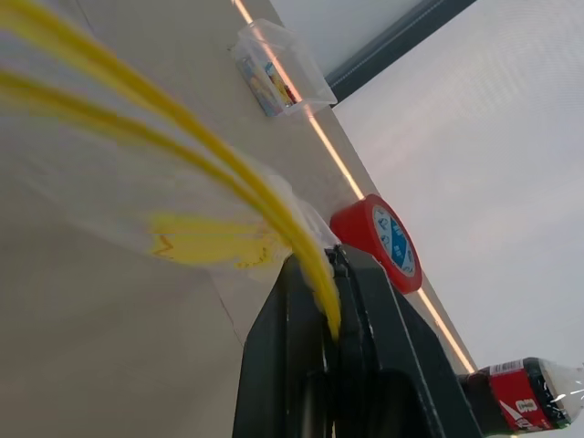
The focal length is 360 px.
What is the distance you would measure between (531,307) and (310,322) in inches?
28.29

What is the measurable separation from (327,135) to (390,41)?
335 mm

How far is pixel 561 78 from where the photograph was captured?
590 mm

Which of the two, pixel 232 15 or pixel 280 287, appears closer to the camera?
pixel 280 287

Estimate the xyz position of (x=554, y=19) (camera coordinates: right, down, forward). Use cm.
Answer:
(44.2, -33.1, 58.8)

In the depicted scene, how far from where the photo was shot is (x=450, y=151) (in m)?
0.682

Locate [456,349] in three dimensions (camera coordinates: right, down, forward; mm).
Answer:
(246, 188, 518)

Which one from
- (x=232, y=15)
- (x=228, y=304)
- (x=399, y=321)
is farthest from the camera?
(x=232, y=15)

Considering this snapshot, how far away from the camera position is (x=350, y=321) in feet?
0.207

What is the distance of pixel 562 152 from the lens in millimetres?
597

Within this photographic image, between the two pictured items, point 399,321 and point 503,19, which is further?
point 503,19

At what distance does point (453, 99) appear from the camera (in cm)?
67.3

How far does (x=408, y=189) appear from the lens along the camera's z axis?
724 mm

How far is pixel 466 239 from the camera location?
67.4 cm

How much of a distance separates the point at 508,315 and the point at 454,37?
51.8 cm

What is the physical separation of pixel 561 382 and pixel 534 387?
2.3 centimetres

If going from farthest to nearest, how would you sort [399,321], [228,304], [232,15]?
[232,15], [228,304], [399,321]

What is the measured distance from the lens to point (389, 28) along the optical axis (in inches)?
27.78

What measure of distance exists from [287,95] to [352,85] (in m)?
0.417

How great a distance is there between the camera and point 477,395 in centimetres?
34.3

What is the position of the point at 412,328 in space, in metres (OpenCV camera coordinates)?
(0.022, 0.019, 0.064)

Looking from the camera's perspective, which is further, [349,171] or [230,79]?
[349,171]

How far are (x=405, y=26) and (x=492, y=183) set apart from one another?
0.341 m
